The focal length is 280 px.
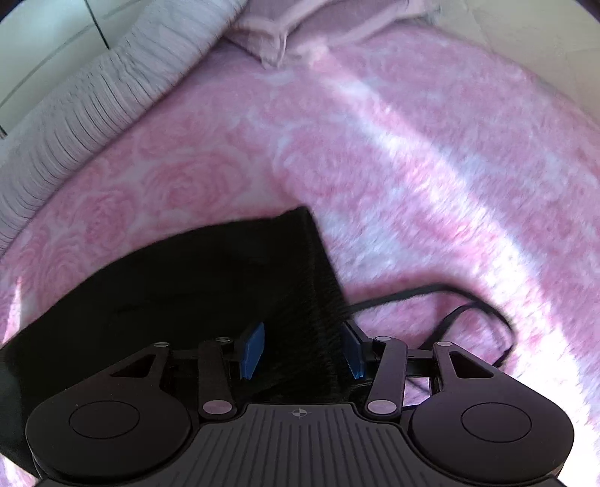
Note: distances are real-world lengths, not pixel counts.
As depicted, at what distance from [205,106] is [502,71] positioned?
1.777 feet

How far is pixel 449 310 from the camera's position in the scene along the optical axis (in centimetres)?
19.2

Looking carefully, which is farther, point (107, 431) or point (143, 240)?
point (143, 240)

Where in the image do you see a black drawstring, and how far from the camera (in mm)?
(457, 314), 188 mm

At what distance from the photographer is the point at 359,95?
0.330 meters

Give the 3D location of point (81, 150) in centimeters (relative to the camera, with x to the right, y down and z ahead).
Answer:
(-38.4, -19.6, 35.0)

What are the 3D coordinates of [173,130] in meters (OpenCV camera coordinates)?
(-0.189, -0.197, 0.355)

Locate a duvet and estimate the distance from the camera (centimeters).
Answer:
[89,109], 31.9 centimeters

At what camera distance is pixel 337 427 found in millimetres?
53

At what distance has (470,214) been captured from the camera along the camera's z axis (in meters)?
0.226

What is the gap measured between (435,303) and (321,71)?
387mm

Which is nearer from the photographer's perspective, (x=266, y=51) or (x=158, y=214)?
(x=158, y=214)

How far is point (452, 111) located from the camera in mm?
295

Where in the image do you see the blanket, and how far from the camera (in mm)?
(375,149), 279 mm

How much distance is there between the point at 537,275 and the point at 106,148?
2.040 feet

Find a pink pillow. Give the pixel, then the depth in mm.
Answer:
(284, 26), 305 mm

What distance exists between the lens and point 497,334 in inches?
6.84

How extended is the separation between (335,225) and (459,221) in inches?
4.58

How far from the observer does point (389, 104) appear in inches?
12.38

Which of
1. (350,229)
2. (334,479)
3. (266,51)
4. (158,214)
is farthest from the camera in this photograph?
(266,51)

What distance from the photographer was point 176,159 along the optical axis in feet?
1.053
